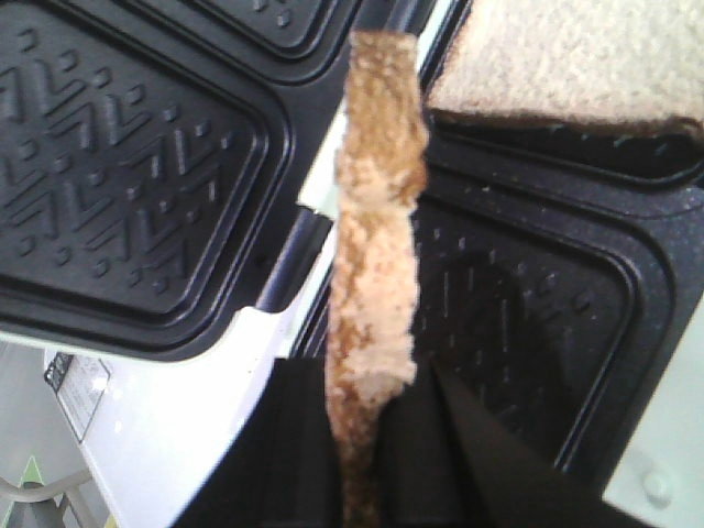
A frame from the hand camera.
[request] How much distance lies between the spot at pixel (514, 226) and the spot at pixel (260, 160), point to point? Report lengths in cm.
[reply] Roughly 11.1 cm.
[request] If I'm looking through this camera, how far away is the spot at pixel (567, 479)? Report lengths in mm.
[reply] It's about 76 mm away.
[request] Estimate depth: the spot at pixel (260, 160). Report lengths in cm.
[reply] The camera is 23.6 cm from the spot at pixel (260, 160).
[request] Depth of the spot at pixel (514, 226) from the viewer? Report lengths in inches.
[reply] About 7.6 in.
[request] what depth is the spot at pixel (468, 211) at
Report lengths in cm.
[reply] The camera is 20.7 cm from the spot at pixel (468, 211).
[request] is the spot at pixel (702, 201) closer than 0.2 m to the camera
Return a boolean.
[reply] true
